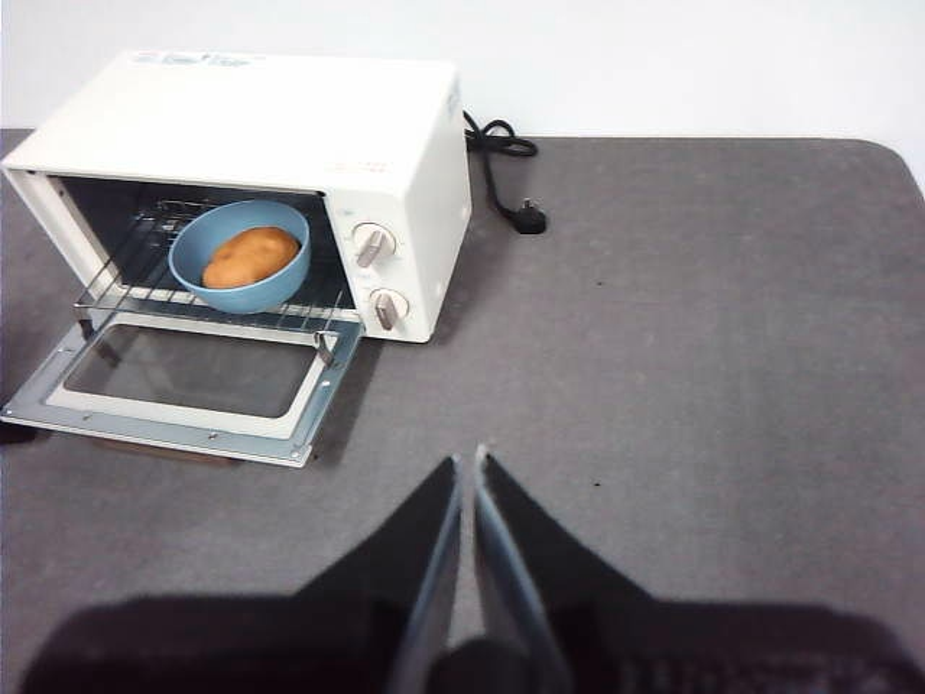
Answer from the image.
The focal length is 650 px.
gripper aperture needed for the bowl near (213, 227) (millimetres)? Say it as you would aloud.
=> one hundred sixteen millimetres
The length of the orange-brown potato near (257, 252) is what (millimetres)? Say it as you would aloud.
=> eighty-two millimetres
